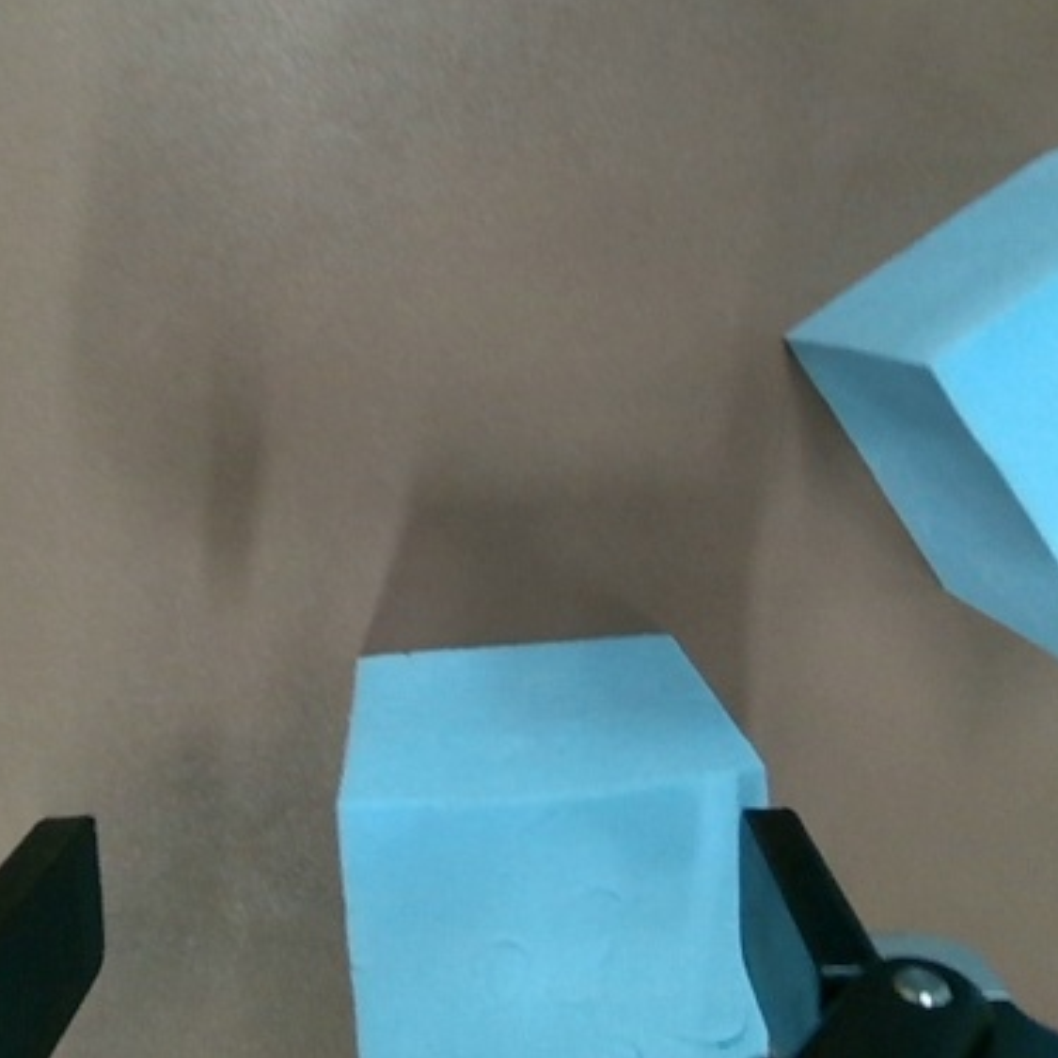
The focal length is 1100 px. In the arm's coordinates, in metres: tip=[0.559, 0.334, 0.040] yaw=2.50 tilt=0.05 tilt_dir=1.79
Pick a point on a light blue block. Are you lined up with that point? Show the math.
Light blue block: at (543, 867)
Where the gripper would land: (419, 830)
Offset right in the image ≈ 0.017 m
Offset up in the image ≈ 0.003 m
Image right, in the arm's axes = (cos(yaw), sin(yaw)) = (cos(2.50), sin(2.50)) = (-0.801, 0.598)
Image up, in the arm's axes = (-sin(yaw), cos(yaw)) = (-0.598, -0.801)
Move = offset right · image right + offset up · image up = 0.017 · (-0.801, 0.598) + 0.003 · (-0.598, -0.801) = (-0.015, 0.008) m
Goal = tip + move = (0.559, 0.334) + (-0.015, 0.008) = (0.544, 0.342) m
Length of the move = √((-0.015)² + 0.008²) = 0.017 m
Lined up (within 0.02 m)? 0.017 < 0.02, so yes
